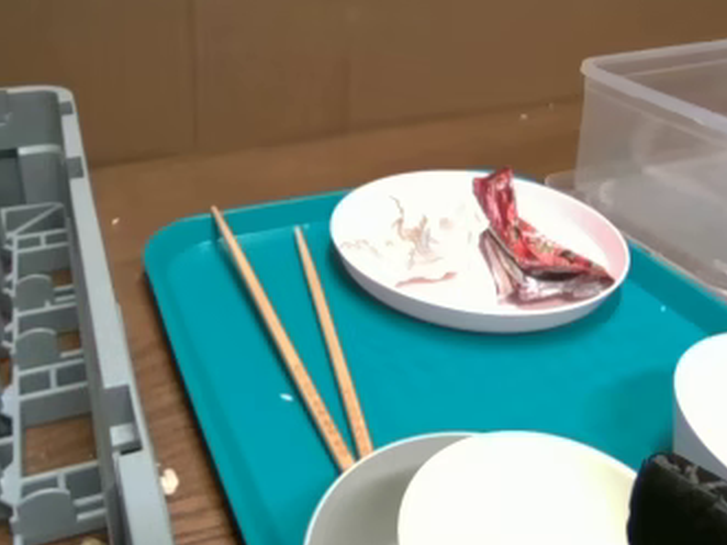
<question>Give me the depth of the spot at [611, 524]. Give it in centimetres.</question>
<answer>19.9 cm</answer>
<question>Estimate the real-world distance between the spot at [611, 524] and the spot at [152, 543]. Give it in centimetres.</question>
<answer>11.9 cm</answer>
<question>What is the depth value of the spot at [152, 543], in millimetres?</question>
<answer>169 mm</answer>
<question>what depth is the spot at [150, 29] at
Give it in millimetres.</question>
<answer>548 mm</answer>
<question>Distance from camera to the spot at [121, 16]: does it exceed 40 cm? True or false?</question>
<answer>true</answer>
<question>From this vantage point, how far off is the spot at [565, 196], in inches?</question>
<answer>20.4 in</answer>
